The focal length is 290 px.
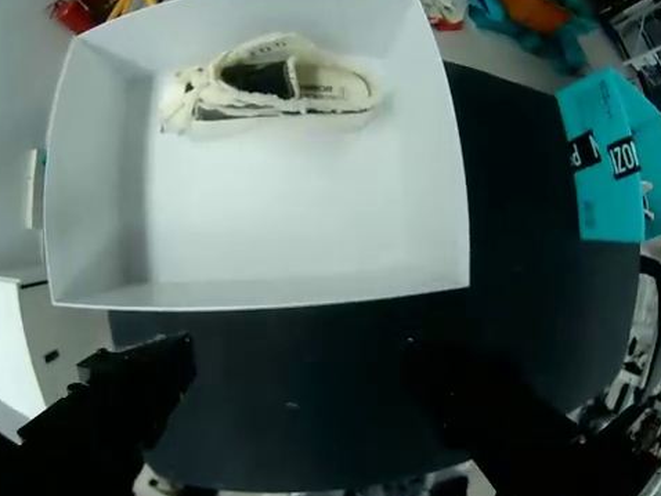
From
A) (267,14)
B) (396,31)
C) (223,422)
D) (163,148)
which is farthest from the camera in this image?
(223,422)

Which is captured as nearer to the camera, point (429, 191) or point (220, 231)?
point (429, 191)

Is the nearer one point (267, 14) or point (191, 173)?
point (267, 14)

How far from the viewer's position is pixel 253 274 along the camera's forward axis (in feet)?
1.09

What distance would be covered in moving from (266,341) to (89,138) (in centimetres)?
32.7

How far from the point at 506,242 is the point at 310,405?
1.189ft

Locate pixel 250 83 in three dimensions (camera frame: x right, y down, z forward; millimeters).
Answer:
(-81, -177, 269)

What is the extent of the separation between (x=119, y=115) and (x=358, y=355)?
0.44 m

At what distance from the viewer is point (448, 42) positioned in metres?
0.40

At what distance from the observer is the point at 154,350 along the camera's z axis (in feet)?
0.25

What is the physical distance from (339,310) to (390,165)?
189 millimetres

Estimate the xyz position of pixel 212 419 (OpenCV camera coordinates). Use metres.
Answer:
(-0.161, 0.249, 0.342)

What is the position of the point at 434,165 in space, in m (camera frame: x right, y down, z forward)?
(0.105, -0.081, 0.271)

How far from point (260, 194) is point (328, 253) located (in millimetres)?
105

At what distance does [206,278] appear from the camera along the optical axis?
1.071ft

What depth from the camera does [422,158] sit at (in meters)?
0.29

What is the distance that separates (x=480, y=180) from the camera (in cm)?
37.2

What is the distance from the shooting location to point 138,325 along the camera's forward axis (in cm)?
32.4

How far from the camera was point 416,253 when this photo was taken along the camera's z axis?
32.8 cm

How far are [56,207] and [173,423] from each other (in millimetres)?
343

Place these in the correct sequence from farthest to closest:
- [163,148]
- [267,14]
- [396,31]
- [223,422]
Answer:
[223,422]
[163,148]
[396,31]
[267,14]

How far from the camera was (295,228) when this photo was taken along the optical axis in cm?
33.6

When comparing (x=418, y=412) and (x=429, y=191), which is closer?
(x=429, y=191)
